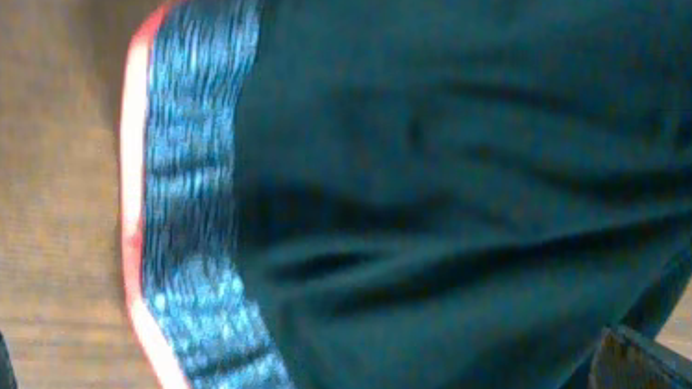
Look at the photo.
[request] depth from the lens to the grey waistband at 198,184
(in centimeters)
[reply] Close to 24.2 cm.
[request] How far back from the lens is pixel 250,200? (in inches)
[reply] That's 9.8 in.
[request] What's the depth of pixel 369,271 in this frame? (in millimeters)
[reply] I'd say 265 mm.
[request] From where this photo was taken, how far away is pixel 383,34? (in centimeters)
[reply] That's 27.7 cm.
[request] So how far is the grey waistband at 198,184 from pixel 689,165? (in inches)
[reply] Around 10.0 in, point to point.
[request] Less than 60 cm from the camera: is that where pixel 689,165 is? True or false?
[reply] True
